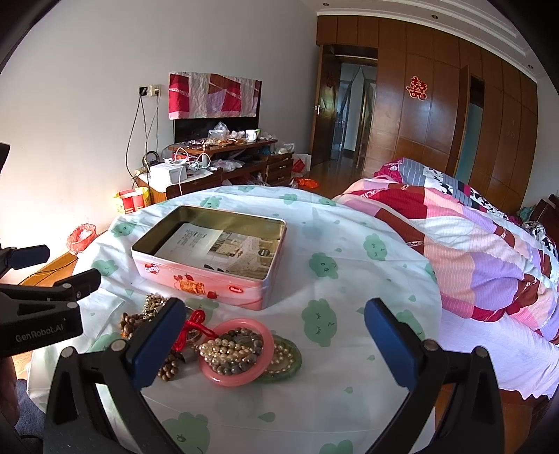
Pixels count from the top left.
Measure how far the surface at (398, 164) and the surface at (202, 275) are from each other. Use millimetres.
1380

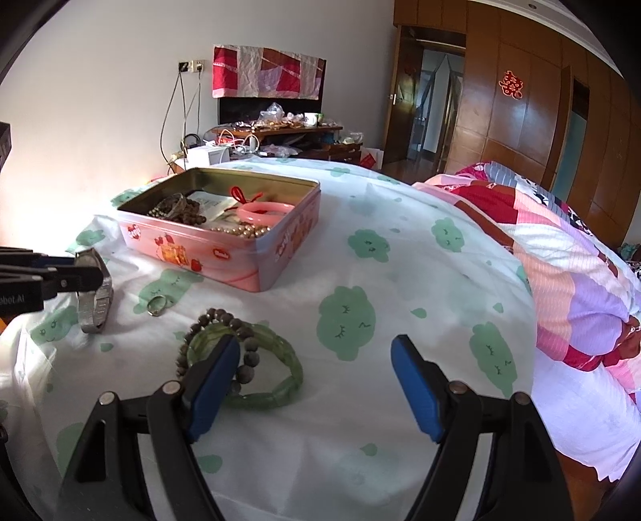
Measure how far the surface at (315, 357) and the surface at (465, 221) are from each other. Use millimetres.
308

